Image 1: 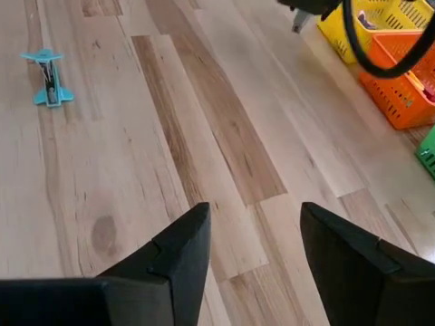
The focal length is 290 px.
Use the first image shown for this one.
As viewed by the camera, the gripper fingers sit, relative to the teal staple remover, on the right.
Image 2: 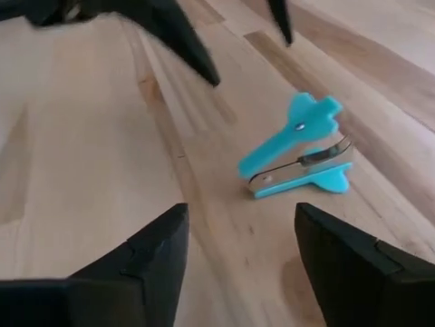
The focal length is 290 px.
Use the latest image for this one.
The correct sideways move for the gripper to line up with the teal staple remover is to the right.
